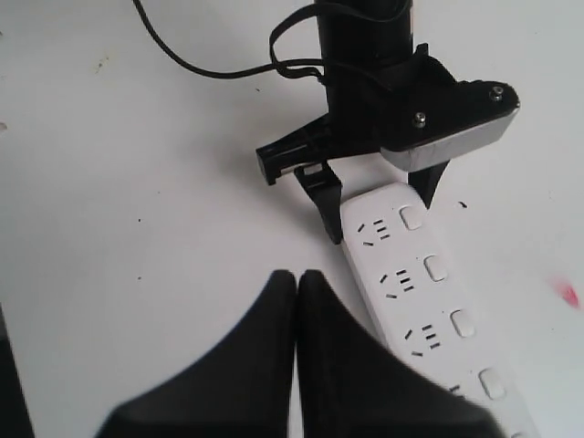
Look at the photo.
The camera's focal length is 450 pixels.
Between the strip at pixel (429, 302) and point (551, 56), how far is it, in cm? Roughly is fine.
28

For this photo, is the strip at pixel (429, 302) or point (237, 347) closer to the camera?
point (237, 347)

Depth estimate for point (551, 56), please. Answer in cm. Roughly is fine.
43

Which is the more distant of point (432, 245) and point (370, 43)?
point (432, 245)

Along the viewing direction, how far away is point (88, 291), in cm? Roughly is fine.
36

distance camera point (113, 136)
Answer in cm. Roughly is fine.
40

